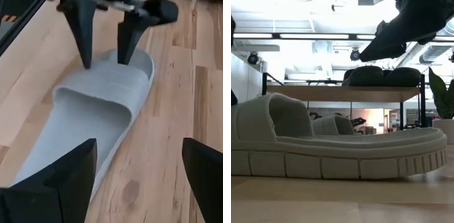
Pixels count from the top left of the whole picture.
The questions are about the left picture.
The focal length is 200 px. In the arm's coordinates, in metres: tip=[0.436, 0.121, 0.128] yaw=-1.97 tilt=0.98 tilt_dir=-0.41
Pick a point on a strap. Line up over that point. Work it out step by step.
Strap: pixel (101, 83)
Where the gripper would land: (129, 199)
Gap right in the picture ≈ -0.033 m
Gap up in the picture ≈ 0.107 m
Picture right, in the arm's axes = (cos(yaw), sin(yaw)) = (cos(-1.97), sin(-1.97)) = (-0.389, -0.921)
Picture up, in the arm's axes = (-sin(yaw), cos(yaw)) = (0.921, -0.389)
Move = gap right × picture right + gap up × picture up = -0.033 × (-0.389, -0.921) + 0.107 × (0.921, -0.389) = (0.111, -0.011) m
New position = tip + move = (0.436, 0.121) + (0.111, -0.011) = (0.547, 0.110) m
Length of the move = √(0.111² + (-0.011)²) = 0.112 m
Lined up to begin with (within 0.02 m)? 0.112 ≥ 0.02, so no
